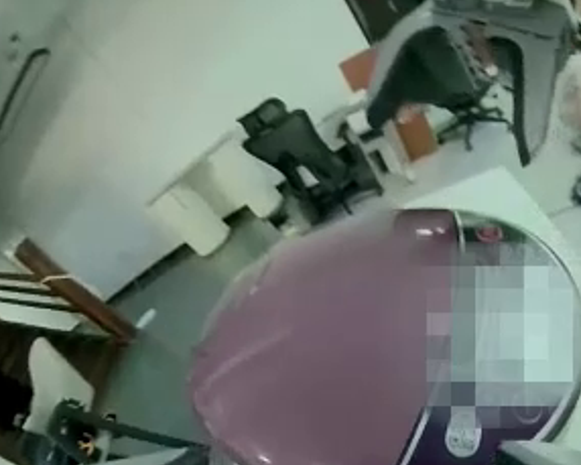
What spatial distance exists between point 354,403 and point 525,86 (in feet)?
0.719

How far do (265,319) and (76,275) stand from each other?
4.922 m

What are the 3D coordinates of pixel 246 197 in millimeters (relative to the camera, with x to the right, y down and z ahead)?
(-381, -304, 2754)

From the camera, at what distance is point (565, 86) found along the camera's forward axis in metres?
1.287

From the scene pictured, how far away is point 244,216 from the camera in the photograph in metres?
3.267

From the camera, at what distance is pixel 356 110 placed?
218.0cm

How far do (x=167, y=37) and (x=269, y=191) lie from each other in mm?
1574

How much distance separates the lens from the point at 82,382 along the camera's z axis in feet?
3.115

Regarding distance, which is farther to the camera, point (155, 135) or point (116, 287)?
point (116, 287)

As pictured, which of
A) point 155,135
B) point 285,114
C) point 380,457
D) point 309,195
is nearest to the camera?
point 380,457

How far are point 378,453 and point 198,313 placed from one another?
2339 mm

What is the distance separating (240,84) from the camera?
8.530 feet

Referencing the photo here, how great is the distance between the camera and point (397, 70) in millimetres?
230

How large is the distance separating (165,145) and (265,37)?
1.335 metres

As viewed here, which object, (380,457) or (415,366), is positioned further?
(415,366)

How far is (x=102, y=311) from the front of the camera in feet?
8.525

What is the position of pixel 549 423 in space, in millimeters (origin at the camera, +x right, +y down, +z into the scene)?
(121, 86, 94)

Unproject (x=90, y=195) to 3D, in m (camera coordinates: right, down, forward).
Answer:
(-2.262, -0.479, 3.345)

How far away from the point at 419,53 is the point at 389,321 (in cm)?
21.2

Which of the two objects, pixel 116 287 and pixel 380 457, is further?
pixel 116 287

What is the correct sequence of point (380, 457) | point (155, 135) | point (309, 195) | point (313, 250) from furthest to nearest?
1. point (155, 135)
2. point (309, 195)
3. point (313, 250)
4. point (380, 457)

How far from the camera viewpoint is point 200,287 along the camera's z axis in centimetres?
260.7

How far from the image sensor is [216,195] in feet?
10.572
